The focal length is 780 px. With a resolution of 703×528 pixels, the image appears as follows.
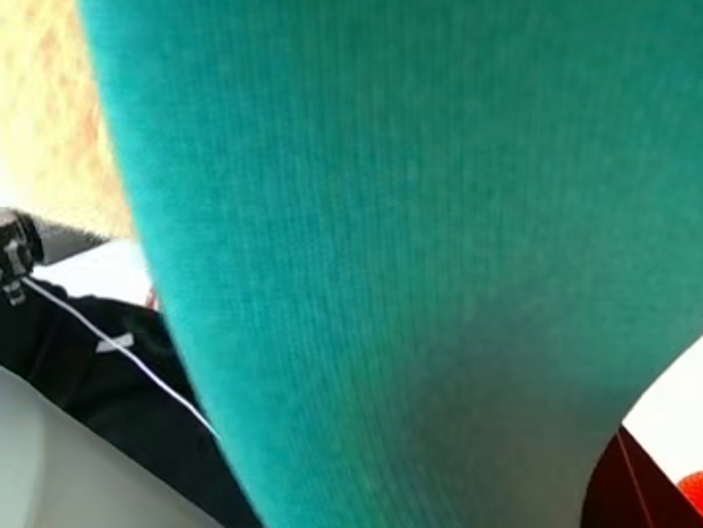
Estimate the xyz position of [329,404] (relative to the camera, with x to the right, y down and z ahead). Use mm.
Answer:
(-1, 10, 53)

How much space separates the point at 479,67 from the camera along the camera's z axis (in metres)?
0.048

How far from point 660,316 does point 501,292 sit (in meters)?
0.014

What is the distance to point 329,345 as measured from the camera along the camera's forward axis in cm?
5.2

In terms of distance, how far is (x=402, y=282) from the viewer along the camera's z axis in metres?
0.051

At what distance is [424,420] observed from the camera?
0.173 ft

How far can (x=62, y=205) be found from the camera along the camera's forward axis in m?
0.076

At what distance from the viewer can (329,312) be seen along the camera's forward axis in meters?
0.052

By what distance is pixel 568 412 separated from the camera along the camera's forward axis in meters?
0.057

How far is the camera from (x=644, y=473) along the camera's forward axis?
0.225 ft

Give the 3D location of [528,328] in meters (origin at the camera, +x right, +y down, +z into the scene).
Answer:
(0.012, 0.004, 0.053)

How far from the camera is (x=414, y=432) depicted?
53mm

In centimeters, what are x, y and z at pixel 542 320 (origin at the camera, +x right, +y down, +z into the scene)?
(1.3, 0.4, 5.4)

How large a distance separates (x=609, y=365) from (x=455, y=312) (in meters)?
0.014
